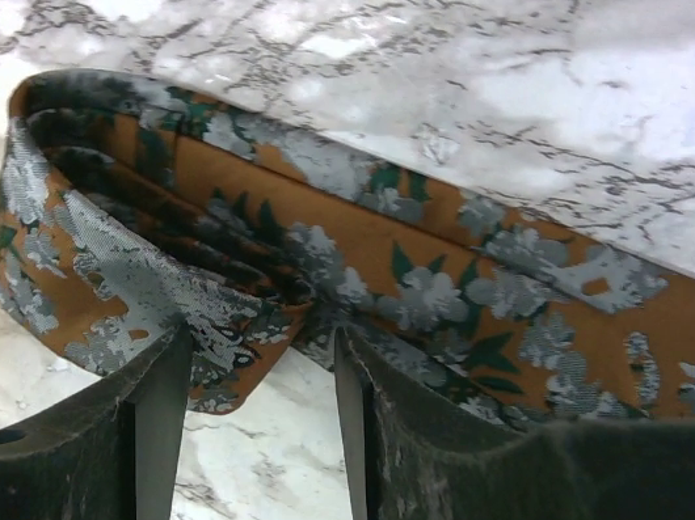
Measured along the approach axis, the fingertips are short of the fabric at pixel (158, 204) by 0.040 m.
For alignment with the fabric at pixel (158, 204), the direction of travel is left.
